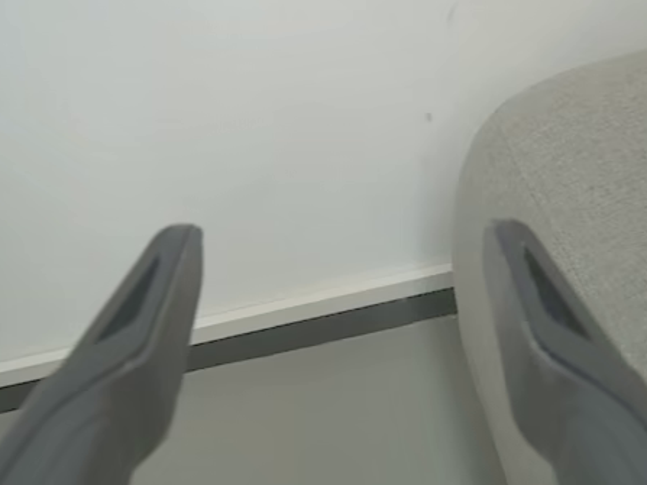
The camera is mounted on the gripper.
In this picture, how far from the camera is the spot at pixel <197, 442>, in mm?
Somewhere near 728 mm.
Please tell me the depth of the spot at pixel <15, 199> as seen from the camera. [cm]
Close to 65.5 cm.
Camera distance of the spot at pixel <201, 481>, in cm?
69.3 cm or so.
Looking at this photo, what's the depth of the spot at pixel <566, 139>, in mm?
Around 432 mm.
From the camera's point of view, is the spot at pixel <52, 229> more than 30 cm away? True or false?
true
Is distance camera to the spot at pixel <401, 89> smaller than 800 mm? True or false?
true
